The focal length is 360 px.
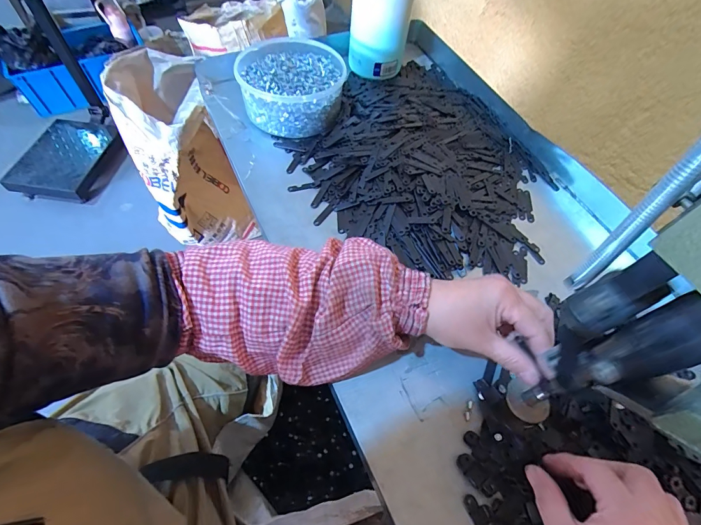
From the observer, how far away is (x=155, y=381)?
0.52m

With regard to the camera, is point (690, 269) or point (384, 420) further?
point (384, 420)

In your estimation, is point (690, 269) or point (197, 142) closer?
point (690, 269)

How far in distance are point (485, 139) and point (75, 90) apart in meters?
1.78

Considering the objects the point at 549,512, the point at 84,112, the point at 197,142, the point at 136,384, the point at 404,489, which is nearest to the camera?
the point at 549,512

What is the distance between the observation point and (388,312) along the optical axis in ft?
0.98

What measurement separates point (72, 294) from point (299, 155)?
0.33 m

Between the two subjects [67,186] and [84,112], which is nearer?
[67,186]

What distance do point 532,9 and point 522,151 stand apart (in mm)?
1038

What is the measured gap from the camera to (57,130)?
147.0 centimetres

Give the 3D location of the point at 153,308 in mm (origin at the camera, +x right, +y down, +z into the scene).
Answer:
(-153, 35, 276)

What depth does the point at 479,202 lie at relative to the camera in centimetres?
45.0

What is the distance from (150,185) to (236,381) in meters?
0.75

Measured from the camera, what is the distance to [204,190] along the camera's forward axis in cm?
123.9

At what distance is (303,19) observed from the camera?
6.504ft

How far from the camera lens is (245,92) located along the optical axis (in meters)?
0.47

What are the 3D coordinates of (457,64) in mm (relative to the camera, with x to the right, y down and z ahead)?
(185, -342, 611)

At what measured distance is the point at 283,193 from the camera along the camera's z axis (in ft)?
1.48

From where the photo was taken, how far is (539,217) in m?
0.46

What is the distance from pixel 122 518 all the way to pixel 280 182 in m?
0.36

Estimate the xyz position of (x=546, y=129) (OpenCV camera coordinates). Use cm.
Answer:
(72.5, -49.1, 131.4)

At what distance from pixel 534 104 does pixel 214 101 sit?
1.24m

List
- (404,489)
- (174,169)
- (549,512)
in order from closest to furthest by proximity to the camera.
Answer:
(549,512)
(404,489)
(174,169)
